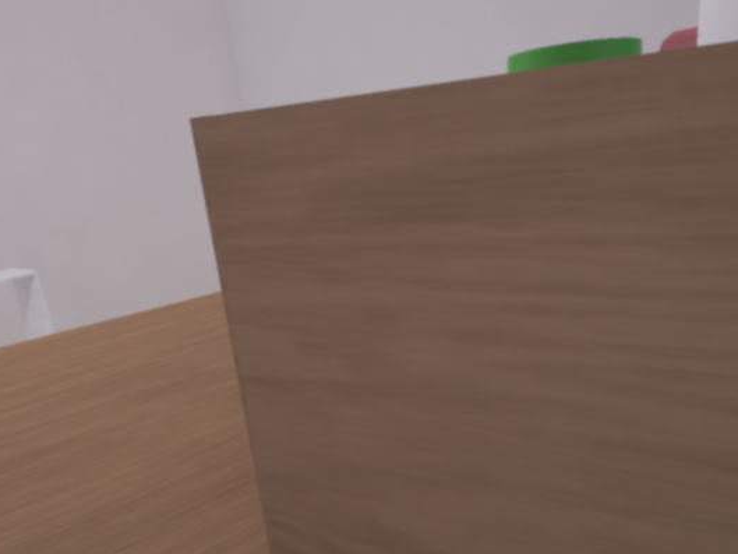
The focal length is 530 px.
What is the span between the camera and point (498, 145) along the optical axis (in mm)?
200

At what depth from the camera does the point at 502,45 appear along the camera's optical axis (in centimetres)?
264.6

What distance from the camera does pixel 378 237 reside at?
0.772 ft

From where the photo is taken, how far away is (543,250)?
7.97 inches

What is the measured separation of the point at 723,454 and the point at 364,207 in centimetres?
17.1

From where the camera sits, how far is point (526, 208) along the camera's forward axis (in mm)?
201

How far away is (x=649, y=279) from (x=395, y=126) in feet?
0.37

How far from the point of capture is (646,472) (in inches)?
8.12

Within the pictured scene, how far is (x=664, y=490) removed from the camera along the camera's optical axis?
20.5cm

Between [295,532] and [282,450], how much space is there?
5.7 cm

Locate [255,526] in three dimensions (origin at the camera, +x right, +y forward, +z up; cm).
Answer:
(-8.6, 39.9, -19.0)

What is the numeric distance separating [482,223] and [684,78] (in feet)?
0.27

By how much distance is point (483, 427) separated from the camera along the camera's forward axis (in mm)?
236

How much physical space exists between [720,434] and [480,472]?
0.10m

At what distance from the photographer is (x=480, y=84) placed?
197 millimetres

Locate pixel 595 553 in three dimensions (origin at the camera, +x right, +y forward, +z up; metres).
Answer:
(0.100, 0.227, -0.122)

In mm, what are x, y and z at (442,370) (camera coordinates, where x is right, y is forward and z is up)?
(34, 238, -43)
